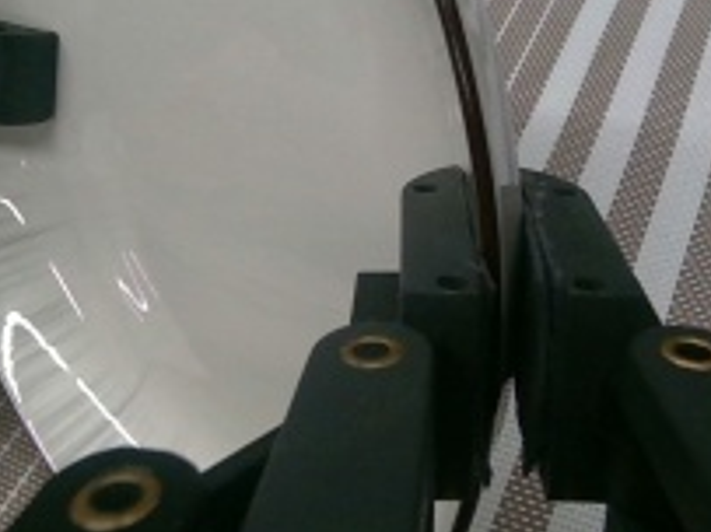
> If you measured from the camera, would the spot at pixel [467, 453] or the spot at pixel [127, 15] be closer?
the spot at pixel [467, 453]
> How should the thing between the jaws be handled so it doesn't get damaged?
Grip the rim gently and keep it steady.
> What's the as-the-crow-flies distance from the plate located at [211, 113] to the spot at pixel [541, 376]? Use meters.
0.111 metres
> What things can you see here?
A black gripper with brass-coloured rings at its joints, a shiny white plate-like dish with a dark rim, a dark blocky piece at the left edge, and a striped woven surface.
> What's the depth of the spot at pixel [541, 376] in this frame? Use meters.
0.080 metres
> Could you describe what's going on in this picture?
A black two-jawed gripper is closed around the dark-edged rim of a glossy, pale dish. Bright reflections show on the dish's lower left, and a dark blocky piece pokes in at the left edge. Underneath is a woven surface with brownish and white stripes.
> Work out whether the plate located at [211, 113] or the spot at pixel [583, 218] is the more distant one.
the plate located at [211, 113]
